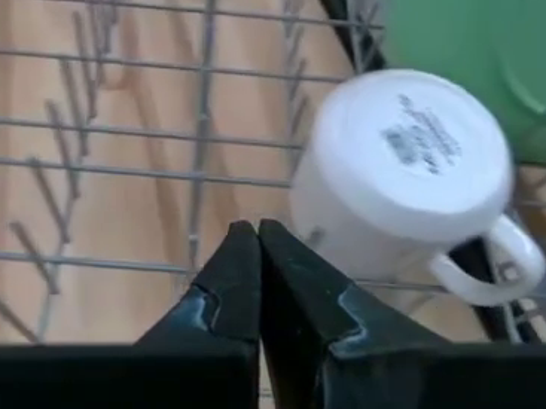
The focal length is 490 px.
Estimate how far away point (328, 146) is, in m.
0.253
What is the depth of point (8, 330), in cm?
30.6
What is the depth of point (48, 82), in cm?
41.5
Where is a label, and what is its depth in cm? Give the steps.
Location: (423, 146)
Edge pixels: (398, 115), (444, 172)
Size in pixels = sqrt((444 - 398)^2 + (172 - 115)^2) = 73 px
True size: about 3.7 cm
Distance = focal length * true size / size in pixels = 490 * 3.7 / 73 = 24.8 cm
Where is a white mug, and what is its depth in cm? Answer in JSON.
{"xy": [403, 179], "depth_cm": 23.6}
